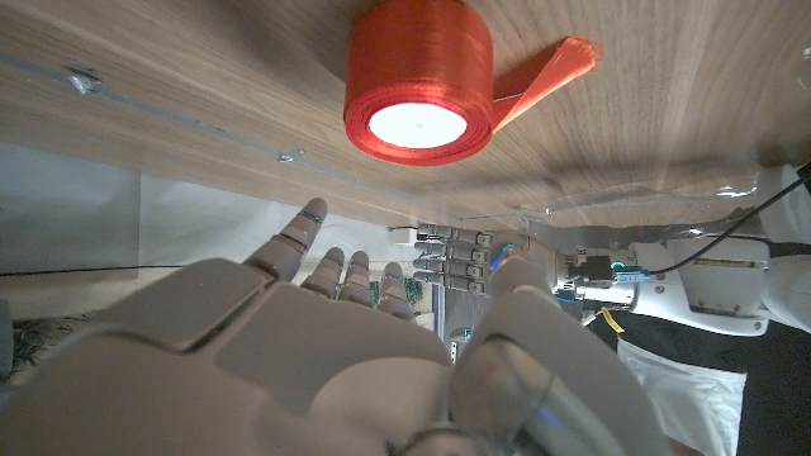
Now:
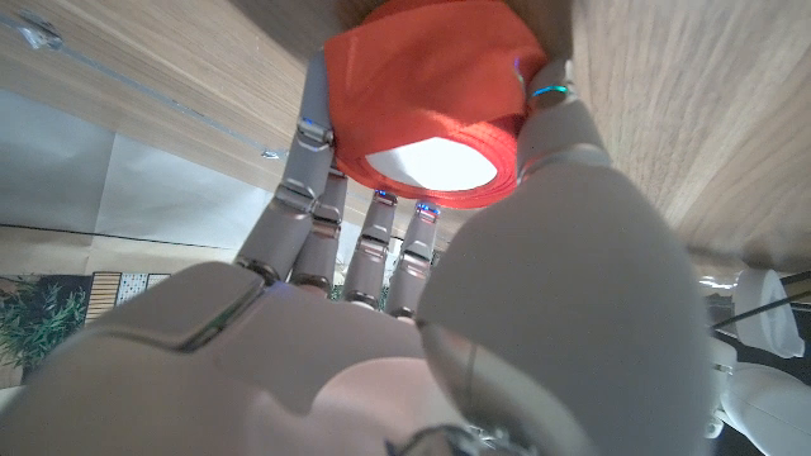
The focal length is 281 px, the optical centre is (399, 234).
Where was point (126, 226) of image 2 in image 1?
[163, 255]
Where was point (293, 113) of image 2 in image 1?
[306, 106]
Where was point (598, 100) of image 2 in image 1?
[576, 18]
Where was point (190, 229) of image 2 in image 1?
[218, 249]
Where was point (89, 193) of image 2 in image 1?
[127, 230]
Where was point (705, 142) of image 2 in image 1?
[680, 35]
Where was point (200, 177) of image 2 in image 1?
[220, 201]
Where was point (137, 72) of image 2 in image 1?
[165, 99]
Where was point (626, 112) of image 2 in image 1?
[603, 22]
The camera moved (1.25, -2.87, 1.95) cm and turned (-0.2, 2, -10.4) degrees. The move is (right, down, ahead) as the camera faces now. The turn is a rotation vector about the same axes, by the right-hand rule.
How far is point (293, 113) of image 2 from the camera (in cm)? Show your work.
Same point in image 1: (306, 106)
Lens distortion: small, but non-square pixels can throw off triangulation
Depth ≈ 20.8 cm
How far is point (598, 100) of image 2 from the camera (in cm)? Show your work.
Same point in image 1: (576, 18)
Lens distortion: small, but non-square pixels can throw off triangulation
Depth ≈ 12.3 cm
